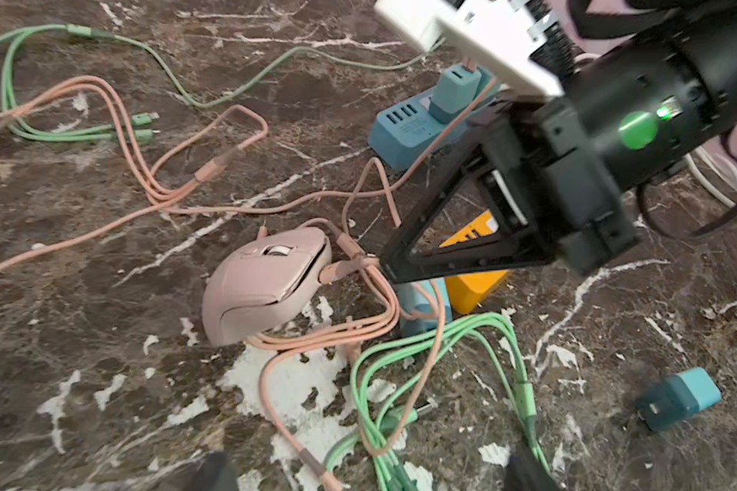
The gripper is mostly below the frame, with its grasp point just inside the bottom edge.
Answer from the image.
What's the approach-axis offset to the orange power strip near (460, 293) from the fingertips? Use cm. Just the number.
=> 26.4
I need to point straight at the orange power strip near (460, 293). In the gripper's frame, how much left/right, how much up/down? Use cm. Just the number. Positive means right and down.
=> [7.1, 16.8]
